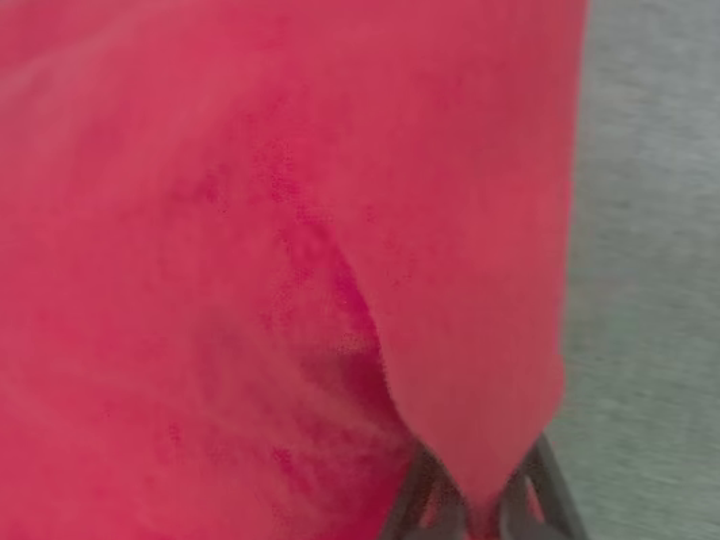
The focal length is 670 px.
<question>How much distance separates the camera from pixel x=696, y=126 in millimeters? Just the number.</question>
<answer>150</answer>
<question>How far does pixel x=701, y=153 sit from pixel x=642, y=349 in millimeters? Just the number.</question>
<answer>49</answer>
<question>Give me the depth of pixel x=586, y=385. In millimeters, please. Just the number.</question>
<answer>147</answer>
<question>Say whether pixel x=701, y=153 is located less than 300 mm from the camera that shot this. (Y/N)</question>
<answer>Y.</answer>
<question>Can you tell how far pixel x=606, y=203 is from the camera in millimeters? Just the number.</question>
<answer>151</answer>
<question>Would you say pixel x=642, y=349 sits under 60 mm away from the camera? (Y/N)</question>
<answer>N.</answer>
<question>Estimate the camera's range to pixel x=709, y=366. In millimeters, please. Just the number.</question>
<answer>142</answer>
